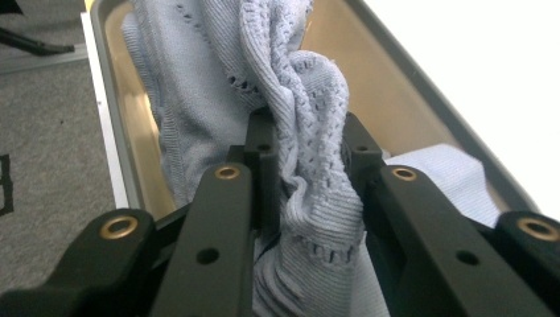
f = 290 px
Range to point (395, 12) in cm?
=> 37.7 centimeters
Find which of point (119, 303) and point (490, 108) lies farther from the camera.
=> Point (490, 108)
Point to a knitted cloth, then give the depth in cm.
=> (311, 139), 9.8 centimeters
